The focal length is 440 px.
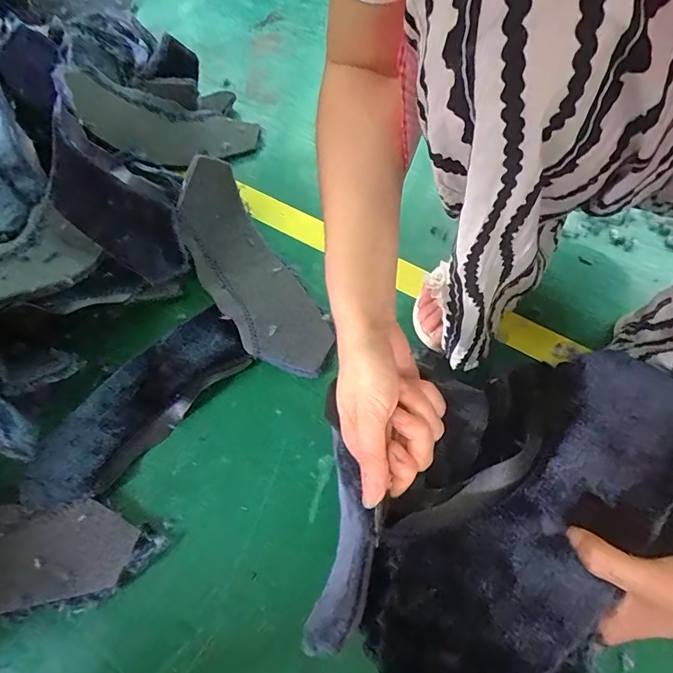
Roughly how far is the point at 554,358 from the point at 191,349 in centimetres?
43.3

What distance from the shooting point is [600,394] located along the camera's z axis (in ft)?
1.06

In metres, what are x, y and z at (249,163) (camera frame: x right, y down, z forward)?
(-0.139, -0.277, 0.703)

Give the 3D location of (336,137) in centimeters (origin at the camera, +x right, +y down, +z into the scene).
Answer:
(0.0, -15.3, 34.0)

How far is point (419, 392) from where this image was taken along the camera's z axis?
306 millimetres

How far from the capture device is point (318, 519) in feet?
1.46

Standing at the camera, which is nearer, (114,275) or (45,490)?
(45,490)

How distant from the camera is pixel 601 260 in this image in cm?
60.5

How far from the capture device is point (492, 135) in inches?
8.36

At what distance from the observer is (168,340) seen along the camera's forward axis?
0.53m

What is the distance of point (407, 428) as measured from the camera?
0.29 meters

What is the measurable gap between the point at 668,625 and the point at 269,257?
1.714 feet

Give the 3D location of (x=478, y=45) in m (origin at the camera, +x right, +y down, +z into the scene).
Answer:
(0.061, -0.125, 0.189)

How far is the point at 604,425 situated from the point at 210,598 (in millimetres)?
372

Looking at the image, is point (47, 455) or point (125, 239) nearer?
point (47, 455)

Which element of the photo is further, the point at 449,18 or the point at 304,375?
the point at 304,375

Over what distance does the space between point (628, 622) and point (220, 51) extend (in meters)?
0.98

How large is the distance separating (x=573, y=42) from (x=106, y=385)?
0.52 metres

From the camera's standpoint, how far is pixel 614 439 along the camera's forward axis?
0.30m

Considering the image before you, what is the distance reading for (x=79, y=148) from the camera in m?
0.52

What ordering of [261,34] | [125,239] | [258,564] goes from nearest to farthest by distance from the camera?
[258,564] < [125,239] < [261,34]

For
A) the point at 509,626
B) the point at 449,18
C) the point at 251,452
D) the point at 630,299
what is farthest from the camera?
the point at 630,299

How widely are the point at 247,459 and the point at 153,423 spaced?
0.11 metres
